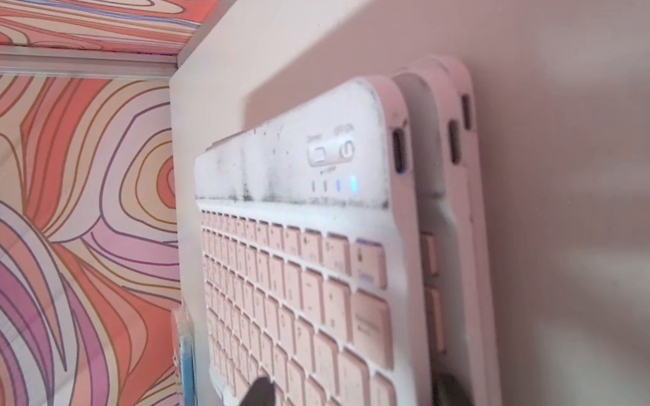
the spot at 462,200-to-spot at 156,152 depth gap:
643 millimeters
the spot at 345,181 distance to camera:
118 millimeters
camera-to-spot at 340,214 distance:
123 millimeters
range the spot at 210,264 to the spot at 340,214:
193 millimeters
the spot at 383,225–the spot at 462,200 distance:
20 millimeters
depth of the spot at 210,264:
295 millimeters
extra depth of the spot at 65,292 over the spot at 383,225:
607 millimeters
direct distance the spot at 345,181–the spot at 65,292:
735 millimeters
